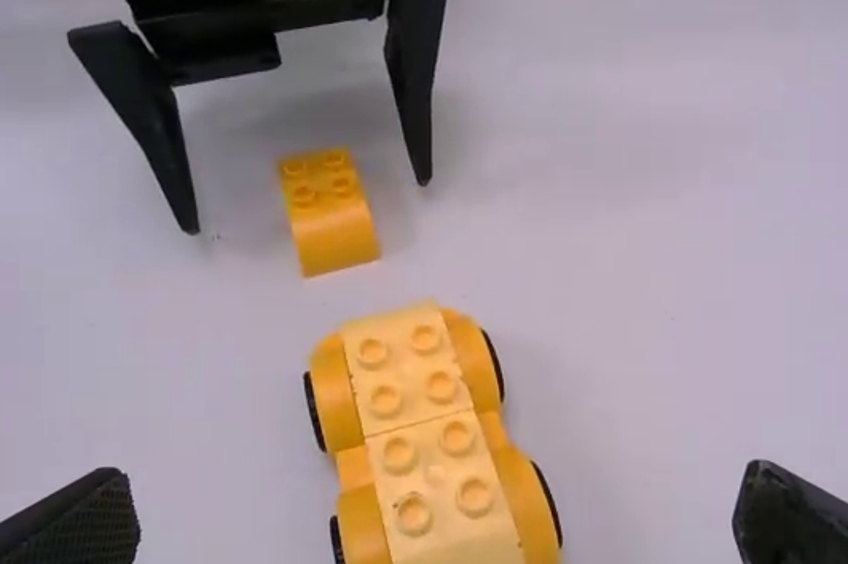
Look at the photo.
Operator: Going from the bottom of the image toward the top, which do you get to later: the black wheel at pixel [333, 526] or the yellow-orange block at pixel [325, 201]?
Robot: the yellow-orange block
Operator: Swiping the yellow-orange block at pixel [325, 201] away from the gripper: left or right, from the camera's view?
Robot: left
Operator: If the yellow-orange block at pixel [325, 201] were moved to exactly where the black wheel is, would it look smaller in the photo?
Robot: no
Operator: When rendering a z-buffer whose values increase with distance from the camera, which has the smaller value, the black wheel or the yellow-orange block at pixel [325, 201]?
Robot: the black wheel
